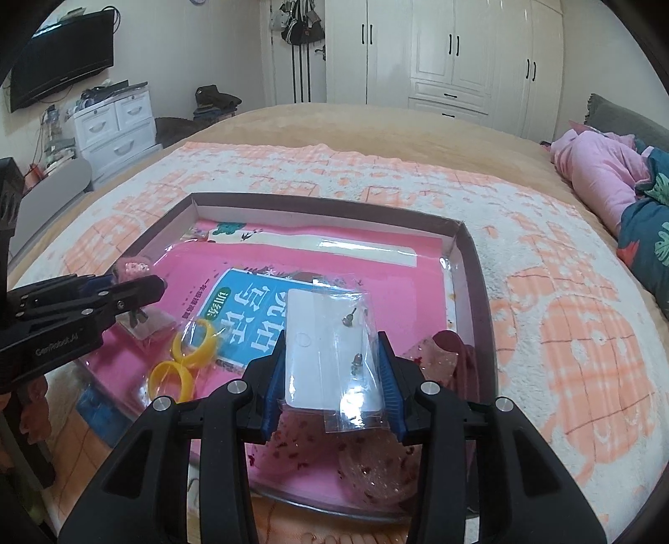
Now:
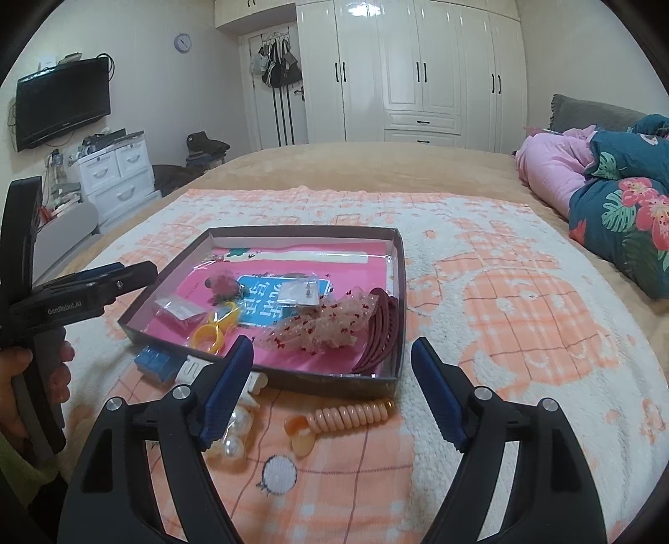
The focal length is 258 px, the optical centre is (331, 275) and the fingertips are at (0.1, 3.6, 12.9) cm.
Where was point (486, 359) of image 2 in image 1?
[562, 439]
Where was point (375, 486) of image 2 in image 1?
out of view
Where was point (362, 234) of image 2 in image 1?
[410, 222]
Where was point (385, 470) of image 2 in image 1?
out of view
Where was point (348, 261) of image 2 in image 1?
[388, 260]
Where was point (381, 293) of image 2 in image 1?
[456, 343]
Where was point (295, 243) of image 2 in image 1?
[310, 223]
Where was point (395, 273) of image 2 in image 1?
[459, 291]
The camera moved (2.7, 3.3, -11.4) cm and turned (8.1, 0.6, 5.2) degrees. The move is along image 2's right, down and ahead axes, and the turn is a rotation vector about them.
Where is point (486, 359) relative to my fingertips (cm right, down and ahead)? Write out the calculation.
In image 1: (562, 439)
Lens distortion: too large to triangulate
Estimated depth ≈ 19.2 cm
Right of the camera ≈ 13.9 cm
Down from the camera ≈ 7.5 cm
From the fingertips = (right, down, depth) - fingertips = (13.9, 7.5, 19.2) - (0.1, 3.6, 12.9) = (13.8, 3.9, 6.3) cm
Is that point where the fingertips would close? no
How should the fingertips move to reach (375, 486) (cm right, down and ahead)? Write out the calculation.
In image 1: out of view, so can't triangulate
Estimated depth ≈ 12.3 cm
Right of the camera ≈ 2.8 cm
Down from the camera ≈ 13.7 cm
From the fingertips = (right, down, depth) - fingertips = (2.8, 13.7, 12.3) - (0.1, 3.6, 12.9) = (2.7, 10.1, -0.6) cm
Is that point where the fingertips would close? no
